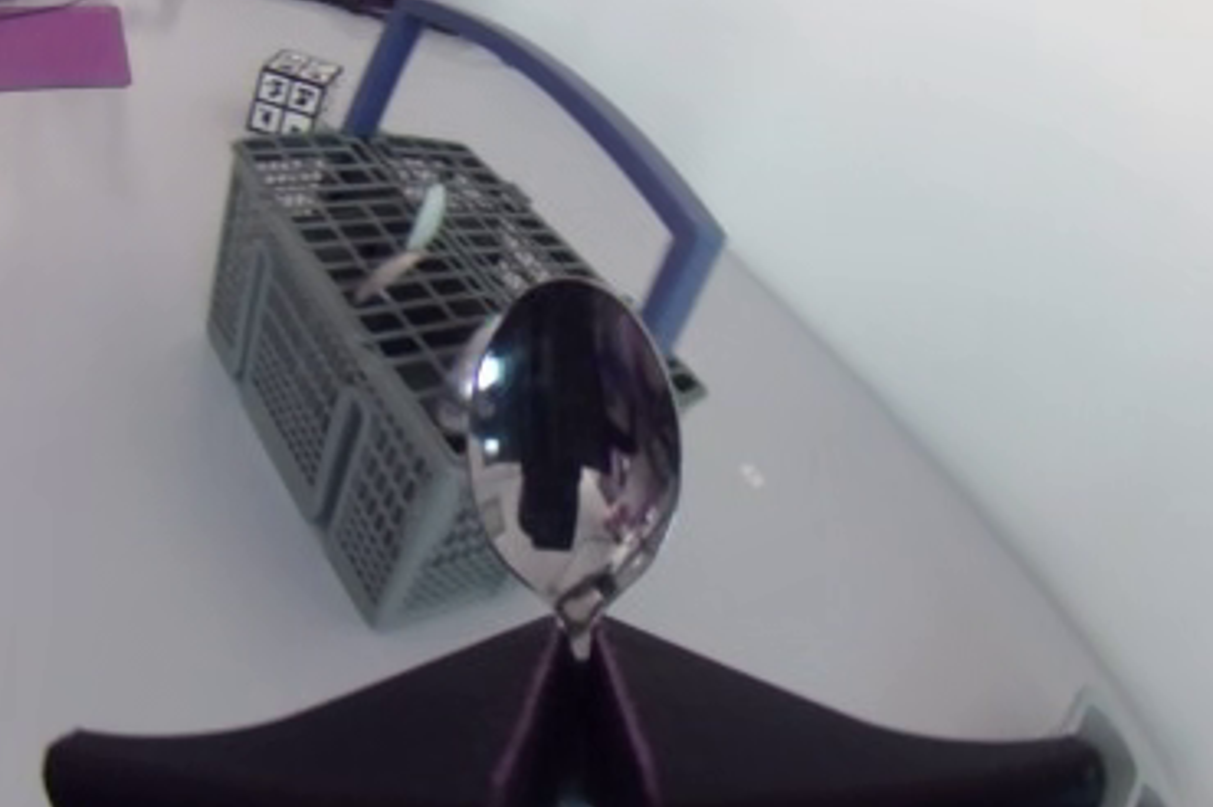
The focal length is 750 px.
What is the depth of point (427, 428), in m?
0.25
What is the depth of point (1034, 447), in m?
0.62
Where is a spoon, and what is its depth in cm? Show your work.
Location: (575, 424)
Edges: (470, 470), (676, 470)
Span in the image = 676 - 470 = 206 px
Actual span ≈ 2.7 cm
Depth = focal length · actual span / span in the image = 750 · 2.7 / 206 = 9.8 cm
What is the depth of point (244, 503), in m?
0.33
